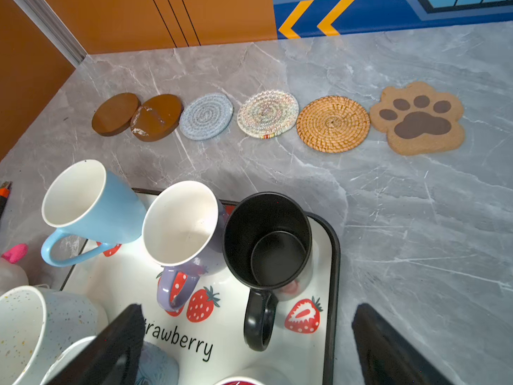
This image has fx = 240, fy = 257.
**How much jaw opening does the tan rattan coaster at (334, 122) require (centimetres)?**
10.7 cm.

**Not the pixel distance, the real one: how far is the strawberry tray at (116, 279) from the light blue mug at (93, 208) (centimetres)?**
11.9 cm.

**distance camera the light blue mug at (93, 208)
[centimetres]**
26.4 cm.

